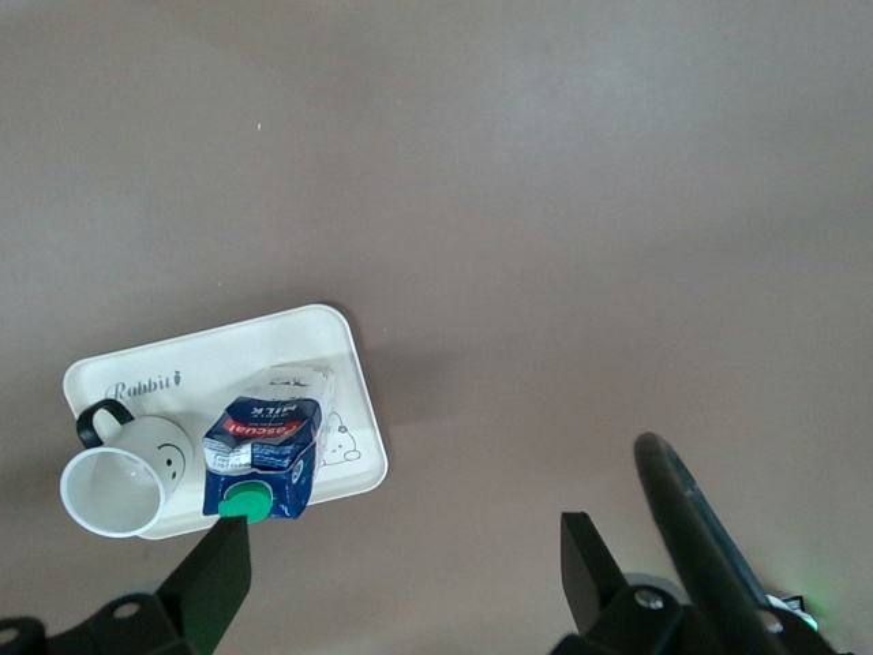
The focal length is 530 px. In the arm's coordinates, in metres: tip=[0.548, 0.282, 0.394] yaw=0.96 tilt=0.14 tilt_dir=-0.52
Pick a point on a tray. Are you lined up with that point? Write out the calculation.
Tray: at (348, 355)
Going straight down, the gripper lands at: (419, 290)
Error right in the picture ≈ -0.077 m
Error up in the picture ≈ -0.066 m
Picture right, in the arm's axes = (cos(yaw), sin(yaw)) = (cos(0.96), sin(0.96)) = (0.574, 0.819)
Picture up, in the arm's axes = (-sin(yaw), cos(yaw)) = (-0.819, 0.574)
Move = error right × picture right + error up × picture up = -0.077 × (0.574, 0.819) + (-0.066) × (-0.819, 0.574) = (0.010, -0.101) m
Target = tip + move = (0.548, 0.282) + (0.010, -0.101) = (0.558, 0.181) m
Distance to move = √(0.010² + (-0.101)²) = 0.101 m
Lined up (within 0.02 m)? 0.101 ≥ 0.02, so no
